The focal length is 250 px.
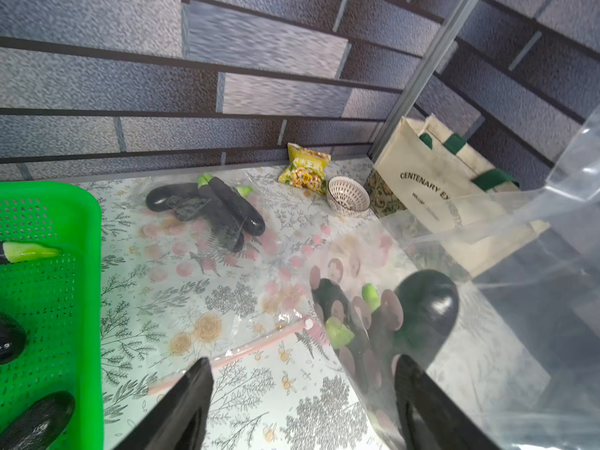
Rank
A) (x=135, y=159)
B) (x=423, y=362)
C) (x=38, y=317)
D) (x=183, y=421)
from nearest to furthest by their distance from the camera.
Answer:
(x=183, y=421) < (x=423, y=362) < (x=38, y=317) < (x=135, y=159)

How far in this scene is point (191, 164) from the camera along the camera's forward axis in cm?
60.0

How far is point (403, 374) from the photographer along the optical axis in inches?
3.44

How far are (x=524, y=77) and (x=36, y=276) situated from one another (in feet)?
3.210

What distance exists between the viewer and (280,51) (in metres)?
0.514

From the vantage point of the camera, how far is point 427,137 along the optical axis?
1.717 ft

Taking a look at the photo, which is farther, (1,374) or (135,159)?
(135,159)

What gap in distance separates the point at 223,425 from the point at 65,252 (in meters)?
0.331

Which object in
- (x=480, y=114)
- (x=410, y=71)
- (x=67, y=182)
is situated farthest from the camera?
(x=410, y=71)

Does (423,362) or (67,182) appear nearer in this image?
(423,362)

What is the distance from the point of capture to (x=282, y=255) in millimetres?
520

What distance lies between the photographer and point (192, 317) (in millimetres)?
395

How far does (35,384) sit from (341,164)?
74.7 cm

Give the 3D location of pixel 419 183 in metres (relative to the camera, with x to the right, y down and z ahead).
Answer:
(0.272, -0.088, 0.574)

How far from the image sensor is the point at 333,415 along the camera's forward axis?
14.92 inches

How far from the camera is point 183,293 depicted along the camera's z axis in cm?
41.1

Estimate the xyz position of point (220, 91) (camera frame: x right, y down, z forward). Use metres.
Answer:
(-0.161, -0.254, 0.513)

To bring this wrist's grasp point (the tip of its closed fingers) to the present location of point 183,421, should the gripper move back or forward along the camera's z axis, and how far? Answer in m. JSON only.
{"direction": "back", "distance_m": 0.023}

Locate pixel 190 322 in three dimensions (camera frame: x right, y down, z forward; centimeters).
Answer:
(-16.8, 14.1, 38.9)

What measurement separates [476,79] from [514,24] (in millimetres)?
112

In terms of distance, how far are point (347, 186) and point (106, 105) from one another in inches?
20.48

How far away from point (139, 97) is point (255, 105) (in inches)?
8.89

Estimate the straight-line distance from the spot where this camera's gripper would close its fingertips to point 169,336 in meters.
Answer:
0.349

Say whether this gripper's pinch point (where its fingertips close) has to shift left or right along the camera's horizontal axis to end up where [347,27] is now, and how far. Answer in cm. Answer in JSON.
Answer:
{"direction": "right", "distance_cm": 10.2}

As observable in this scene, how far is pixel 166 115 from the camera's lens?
0.492 meters

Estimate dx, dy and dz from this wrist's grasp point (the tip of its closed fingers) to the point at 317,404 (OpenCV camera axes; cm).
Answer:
(2.6, 20.3, 28.6)

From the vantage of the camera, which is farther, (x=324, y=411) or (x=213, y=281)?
(x=213, y=281)
